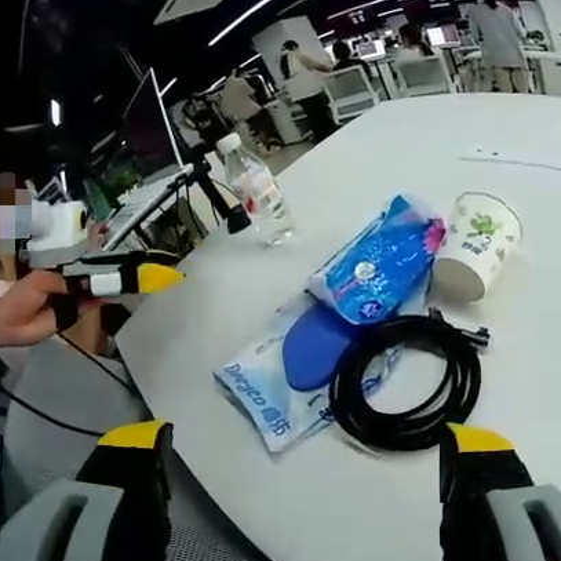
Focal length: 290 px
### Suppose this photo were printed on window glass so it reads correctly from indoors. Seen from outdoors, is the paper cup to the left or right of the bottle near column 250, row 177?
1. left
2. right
1

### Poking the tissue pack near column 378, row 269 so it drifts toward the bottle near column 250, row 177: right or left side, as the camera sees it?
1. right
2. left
1

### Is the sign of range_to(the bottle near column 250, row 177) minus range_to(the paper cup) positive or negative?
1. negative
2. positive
2

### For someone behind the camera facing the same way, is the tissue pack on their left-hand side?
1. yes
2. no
2

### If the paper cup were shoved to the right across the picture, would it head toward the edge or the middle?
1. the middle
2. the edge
2

